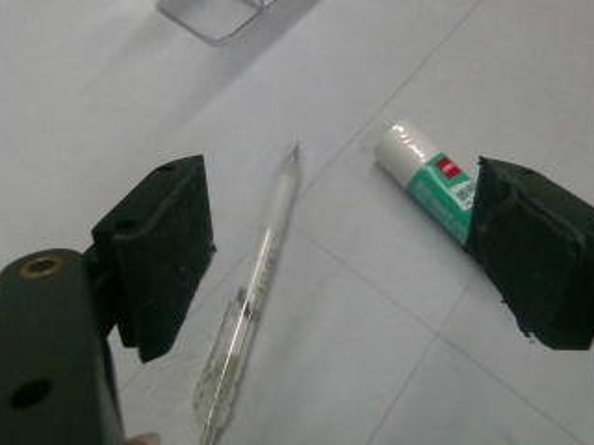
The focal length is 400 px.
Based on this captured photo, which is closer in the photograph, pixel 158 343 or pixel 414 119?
pixel 158 343

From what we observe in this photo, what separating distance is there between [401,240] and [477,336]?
56 millimetres

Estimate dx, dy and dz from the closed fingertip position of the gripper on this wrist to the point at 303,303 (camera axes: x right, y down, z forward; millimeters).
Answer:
(-6, 42, 79)

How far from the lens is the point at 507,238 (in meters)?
0.093

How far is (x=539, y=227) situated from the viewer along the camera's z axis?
82mm

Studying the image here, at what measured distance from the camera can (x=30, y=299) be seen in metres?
0.068

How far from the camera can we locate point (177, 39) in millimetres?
254

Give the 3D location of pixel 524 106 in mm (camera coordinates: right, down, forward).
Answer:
(135, -69, 232)

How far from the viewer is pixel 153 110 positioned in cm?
23.1

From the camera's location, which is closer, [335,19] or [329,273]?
[329,273]

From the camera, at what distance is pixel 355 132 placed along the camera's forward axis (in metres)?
0.224

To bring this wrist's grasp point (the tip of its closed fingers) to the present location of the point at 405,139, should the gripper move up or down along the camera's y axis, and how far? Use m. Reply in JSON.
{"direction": "up", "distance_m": 0.035}

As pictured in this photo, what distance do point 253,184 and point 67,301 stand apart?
14.8cm

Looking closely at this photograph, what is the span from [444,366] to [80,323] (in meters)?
0.156

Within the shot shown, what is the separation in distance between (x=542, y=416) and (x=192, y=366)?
0.497ft

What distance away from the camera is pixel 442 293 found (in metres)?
0.187

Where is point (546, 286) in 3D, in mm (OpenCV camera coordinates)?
(52, 13, 81)

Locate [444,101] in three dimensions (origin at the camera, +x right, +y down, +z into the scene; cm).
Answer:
(8.7, -7.2, 23.3)

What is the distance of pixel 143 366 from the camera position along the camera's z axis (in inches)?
6.92

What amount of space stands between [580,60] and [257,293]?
0.816 feet

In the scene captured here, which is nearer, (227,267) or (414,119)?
(227,267)

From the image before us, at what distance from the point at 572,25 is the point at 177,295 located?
0.309 m

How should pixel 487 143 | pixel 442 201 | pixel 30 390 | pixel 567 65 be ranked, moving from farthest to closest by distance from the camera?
pixel 567 65, pixel 487 143, pixel 442 201, pixel 30 390

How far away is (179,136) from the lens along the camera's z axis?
22.4cm

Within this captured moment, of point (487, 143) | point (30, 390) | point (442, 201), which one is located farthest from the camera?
point (487, 143)

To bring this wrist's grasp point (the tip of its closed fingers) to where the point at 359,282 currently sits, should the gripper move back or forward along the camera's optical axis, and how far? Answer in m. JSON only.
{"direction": "forward", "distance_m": 0.083}

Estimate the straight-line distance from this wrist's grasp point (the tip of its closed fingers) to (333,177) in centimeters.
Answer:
10.8
